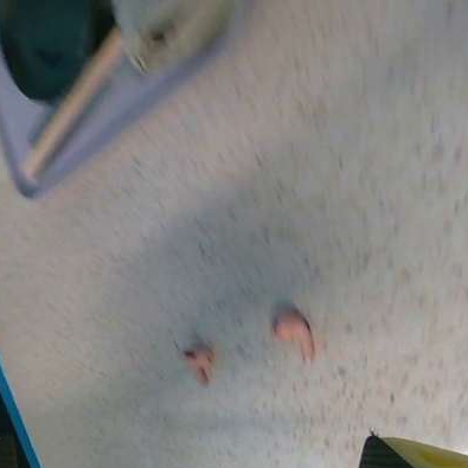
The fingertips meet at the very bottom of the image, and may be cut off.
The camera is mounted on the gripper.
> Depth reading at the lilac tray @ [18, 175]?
0.458m
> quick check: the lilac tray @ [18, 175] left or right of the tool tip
Left
